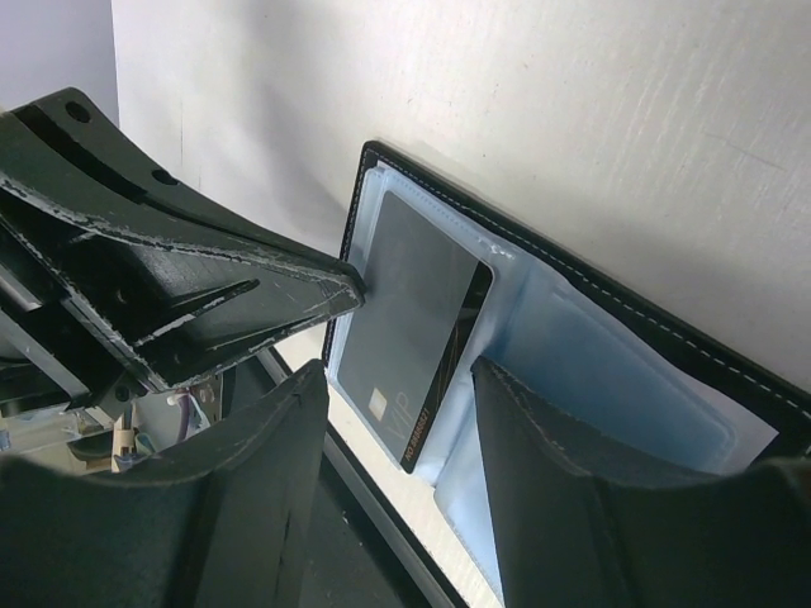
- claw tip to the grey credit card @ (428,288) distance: 0.026 m
